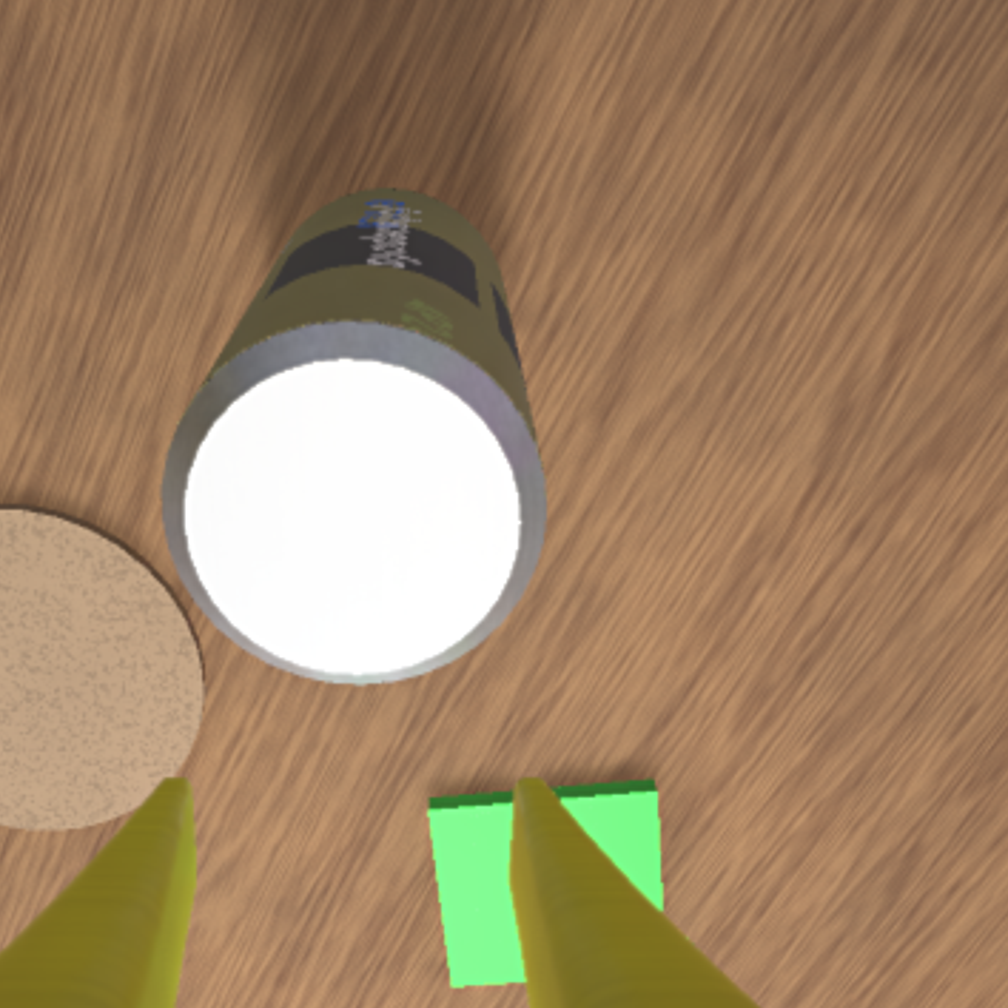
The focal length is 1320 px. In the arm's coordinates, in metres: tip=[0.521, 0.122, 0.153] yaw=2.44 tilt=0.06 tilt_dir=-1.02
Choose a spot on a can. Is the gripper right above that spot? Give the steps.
Can: at (363, 451)
Going straight down, the gripper lands at: (378, 587)
Gap right in the picture ≈ -0.003 m
Gap up in the picture ≈ 0.020 m
Picture right, in the arm's axes = (cos(yaw), sin(yaw)) = (cos(2.44), sin(2.44)) = (-0.764, 0.645)
Picture up, in the arm's axes = (-sin(yaw), cos(yaw)) = (-0.645, -0.764)
Move = gap right · picture right + gap up · picture up = -0.003 · (-0.764, 0.645) + 0.020 · (-0.645, -0.764) = (-0.011, -0.017) m
Target = tip + move = (0.521, 0.122) + (-0.011, -0.017) = (0.510, 0.105) m
Distance to move = √((-0.011)² + (-0.017)²) = 0.02025 m
Lined up (within 0.02 m)? 0.02025 ≥ 0.02, so no
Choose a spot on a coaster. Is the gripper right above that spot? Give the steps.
Coaster: at (24, 667)
Going straight down, the gripper lands at: (378, 587)
Gap right in the picture ≈ -0.096 m
Gap up in the picture ≈ -0.083 m
Picture right, in the arm's axes = (cos(yaw), sin(yaw)) = (cos(2.44), sin(2.44)) = (-0.764, 0.645)
Picture up, in the arm's axes = (-sin(yaw), cos(yaw)) = (-0.645, -0.764)
Move = gap right · picture right + gap up · picture up = -0.096 · (-0.764, 0.645) + (-0.083) · (-0.645, -0.764) = (0.127, 0.001) m
Target = tip + move = (0.521, 0.122) + (0.127, 0.001) = (0.648, 0.123) m
Distance to move = √(0.127² + 0.001²) = 0.127 m
Lined up (within 0.02 m)? 0.127 ≥ 0.02, so no
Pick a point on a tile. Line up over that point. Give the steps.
Tile: at (485, 867)
Going straight down, the gripper lands at: (378, 587)
Gap right in the picture ≈ 0.025 m
Gap up in the picture ≈ -0.139 m
Picture right, in the arm's axes = (cos(yaw), sin(yaw)) = (cos(2.44), sin(2.44)) = (-0.764, 0.645)
Picture up, in the arm's axes = (-sin(yaw), cos(yaw)) = (-0.645, -0.764)
Move = gap right · picture right + gap up · picture up = 0.025 · (-0.764, 0.645) + (-0.139) · (-0.645, -0.764) = (0.071, 0.122) m
Target = tip + move = (0.521, 0.122) + (0.071, 0.122) = (0.592, 0.244) m
Distance to move = √(0.071² + 0.122²) = 0.141 m
Lined up already (within 0.02 m)? 0.141 ≥ 0.02, so no
